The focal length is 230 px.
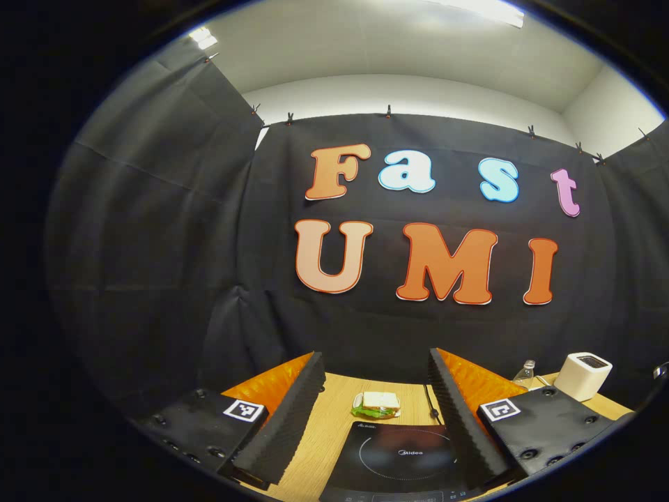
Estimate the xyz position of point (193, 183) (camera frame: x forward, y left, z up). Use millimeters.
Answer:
(687, 559, 290)

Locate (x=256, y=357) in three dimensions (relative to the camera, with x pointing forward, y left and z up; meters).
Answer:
(0.792, 0.351, -0.497)

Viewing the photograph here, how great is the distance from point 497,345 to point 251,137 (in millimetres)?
1579

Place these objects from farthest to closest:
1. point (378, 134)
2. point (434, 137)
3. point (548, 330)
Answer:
point (378, 134)
point (434, 137)
point (548, 330)

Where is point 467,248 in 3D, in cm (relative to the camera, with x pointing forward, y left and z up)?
(65.0, -44.6, 1.0)

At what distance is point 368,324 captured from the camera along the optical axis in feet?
2.39

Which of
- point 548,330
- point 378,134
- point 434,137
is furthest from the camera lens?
point 378,134

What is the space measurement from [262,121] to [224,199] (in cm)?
68.9

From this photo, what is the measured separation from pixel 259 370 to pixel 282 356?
0.438 ft

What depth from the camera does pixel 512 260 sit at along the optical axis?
23.15 inches

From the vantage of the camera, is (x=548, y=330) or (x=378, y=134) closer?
(x=548, y=330)

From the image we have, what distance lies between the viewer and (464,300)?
0.63m

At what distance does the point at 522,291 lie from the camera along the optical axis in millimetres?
553

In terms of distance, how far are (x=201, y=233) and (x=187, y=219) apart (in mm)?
82

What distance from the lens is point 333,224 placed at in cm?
83.4

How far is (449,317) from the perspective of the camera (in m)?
0.64

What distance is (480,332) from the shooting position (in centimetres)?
58.9

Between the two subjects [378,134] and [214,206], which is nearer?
[214,206]

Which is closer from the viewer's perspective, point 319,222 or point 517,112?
point 319,222

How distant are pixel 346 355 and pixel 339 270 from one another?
1.222 ft

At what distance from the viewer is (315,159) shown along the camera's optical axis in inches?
38.16

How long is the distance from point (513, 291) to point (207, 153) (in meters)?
1.34

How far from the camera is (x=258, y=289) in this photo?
866mm
